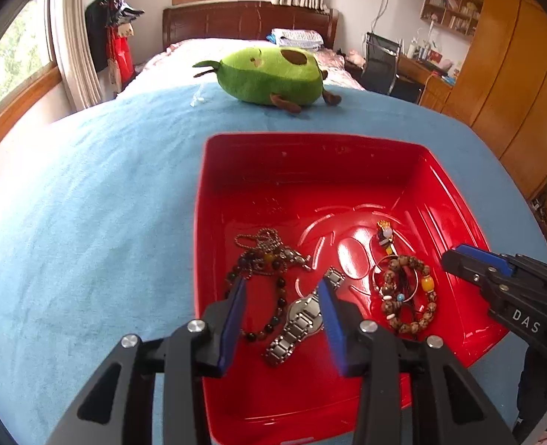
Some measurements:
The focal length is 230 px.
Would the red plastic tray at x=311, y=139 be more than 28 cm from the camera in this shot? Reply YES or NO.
NO
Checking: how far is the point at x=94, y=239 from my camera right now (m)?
~0.194 m
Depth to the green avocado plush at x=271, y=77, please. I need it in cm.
~30.6 cm
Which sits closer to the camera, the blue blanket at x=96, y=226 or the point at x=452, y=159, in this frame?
The blue blanket at x=96, y=226
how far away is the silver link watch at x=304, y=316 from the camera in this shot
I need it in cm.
~16.4 cm
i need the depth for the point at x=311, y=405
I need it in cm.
~13.1 cm
